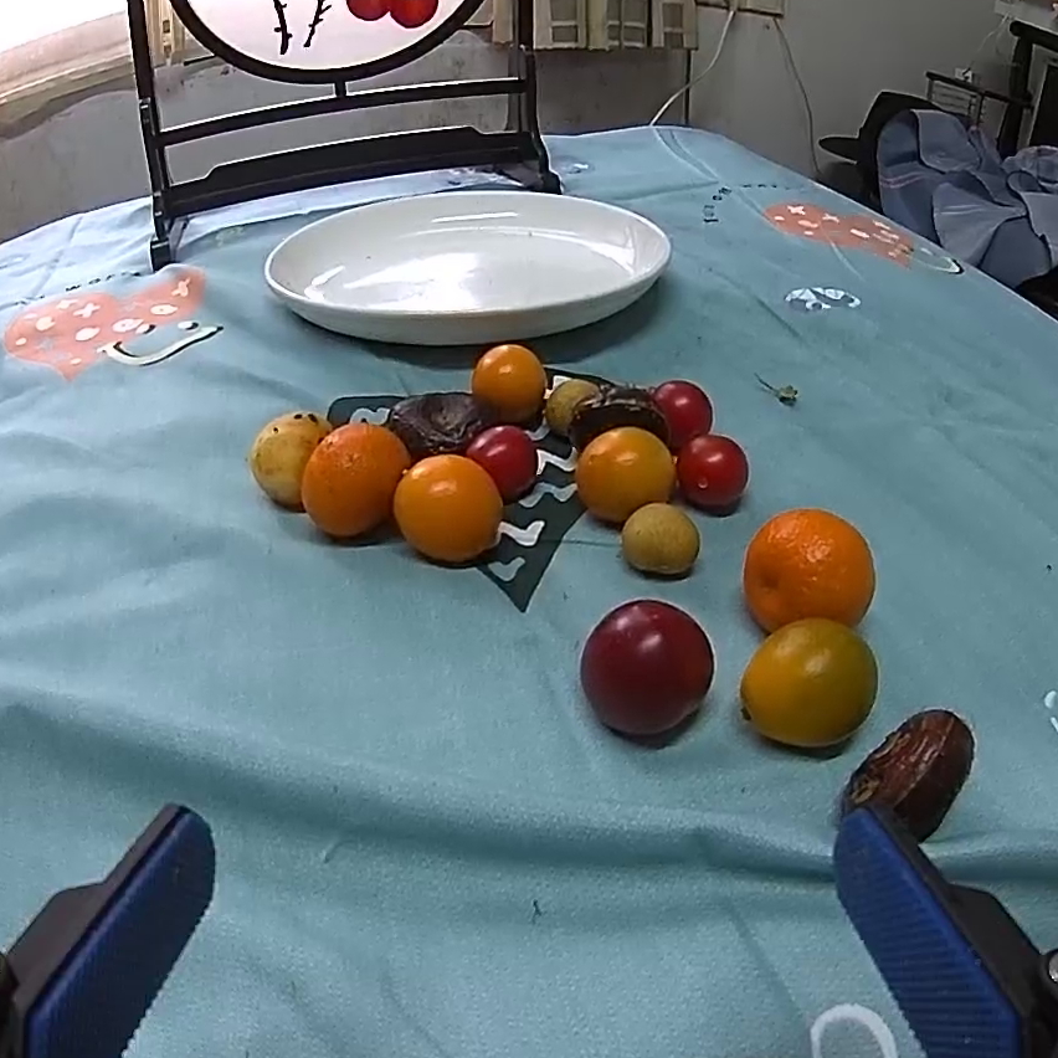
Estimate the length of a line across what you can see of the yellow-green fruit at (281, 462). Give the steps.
Actual size ≈ 3.6 cm
Endpoints: (268, 496), (300, 414)
Apparent size = √((300 - 268)² + (496 - 414)²) = 88 px
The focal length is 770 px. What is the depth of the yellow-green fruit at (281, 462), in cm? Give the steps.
Depth = focal length · actual size / apparent size = 770 · 3.6 / 88 = 31.5 cm
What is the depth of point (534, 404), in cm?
33.7
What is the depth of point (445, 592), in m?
0.27
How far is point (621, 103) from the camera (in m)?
1.16
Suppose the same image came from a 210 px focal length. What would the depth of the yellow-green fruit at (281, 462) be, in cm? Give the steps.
Depth = focal length · actual size / apparent size = 210 · 3.6 / 88 = 8.6 cm
